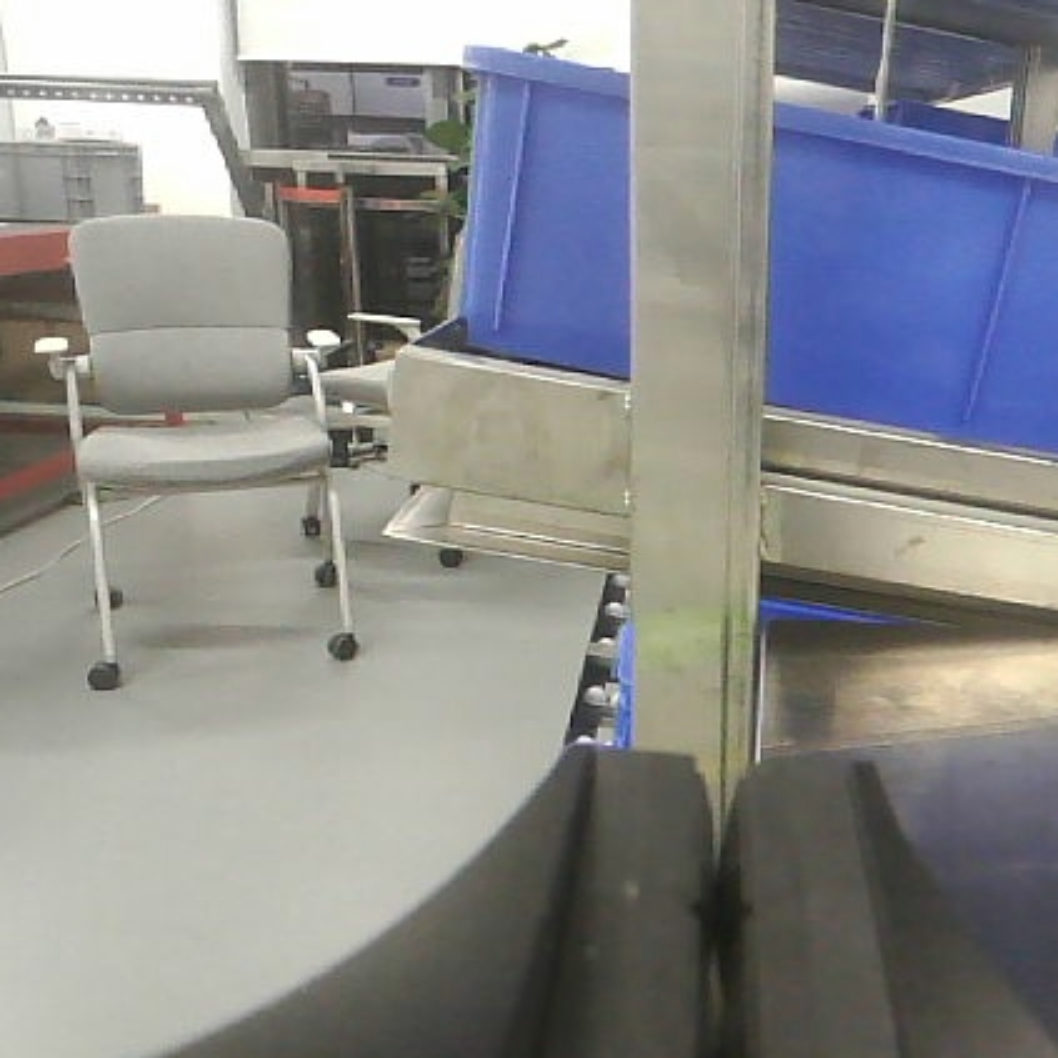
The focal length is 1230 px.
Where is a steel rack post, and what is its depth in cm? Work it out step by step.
Location: (699, 376)
Endpoints: (631, 408), (761, 408)
Span in the image = 761 − 631 = 130 px
Actual span ≈ 5.9 cm
Distance from the camera = focal length × actual span / span in the image = 1230 × 5.9 / 130 = 55.8 cm
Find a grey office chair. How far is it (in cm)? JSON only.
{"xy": [183, 376], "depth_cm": 252.0}
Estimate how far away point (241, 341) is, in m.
2.563
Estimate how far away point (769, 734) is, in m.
0.546
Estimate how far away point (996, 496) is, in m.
0.651
